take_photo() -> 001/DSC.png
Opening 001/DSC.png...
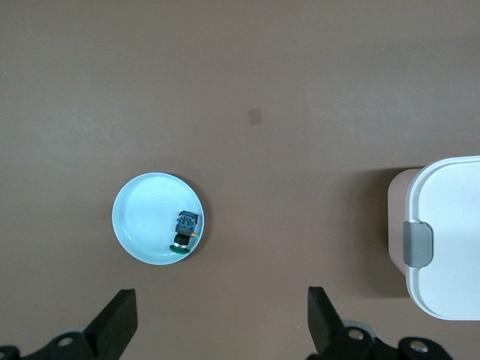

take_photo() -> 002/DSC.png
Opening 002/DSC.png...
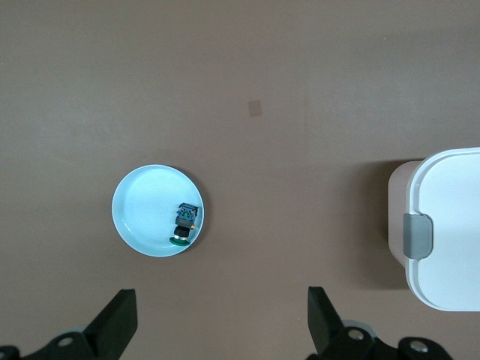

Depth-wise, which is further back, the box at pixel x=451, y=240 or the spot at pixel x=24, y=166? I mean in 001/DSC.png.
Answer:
the spot at pixel x=24, y=166
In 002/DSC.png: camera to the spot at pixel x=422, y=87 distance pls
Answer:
528 mm
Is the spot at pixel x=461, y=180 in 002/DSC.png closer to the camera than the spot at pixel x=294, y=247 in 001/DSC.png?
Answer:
yes
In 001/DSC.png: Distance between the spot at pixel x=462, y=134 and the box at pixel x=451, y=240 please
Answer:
243 mm
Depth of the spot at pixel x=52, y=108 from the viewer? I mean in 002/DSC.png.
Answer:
579 mm
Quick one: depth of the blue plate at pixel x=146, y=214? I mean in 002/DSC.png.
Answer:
589 mm
